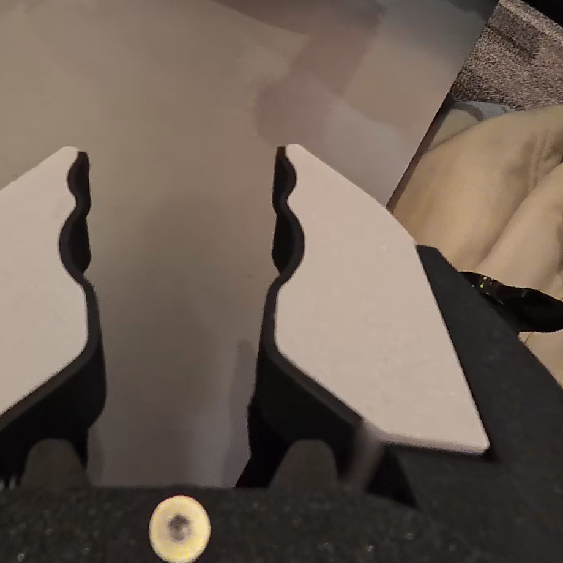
(1) which of the spot at [343, 469] and the spot at [492, 303] does the camera see from farther away
Solution: The spot at [492, 303]
(2) which of the spot at [147, 524] and the spot at [384, 60] does the camera see from farther away
Solution: The spot at [384, 60]
(3) which of the spot at [347, 395] and the spot at [216, 358] does the camera see from farther away
Solution: The spot at [216, 358]
(4) depth from camera for the spot at [381, 426]
Answer in centimetres.
Solution: 7.0 centimeters
(5) If you stretched a string from the spot at [492, 303] straight to the spot at [384, 60], how long would it be (centimetres)?
Solution: 14.5 centimeters
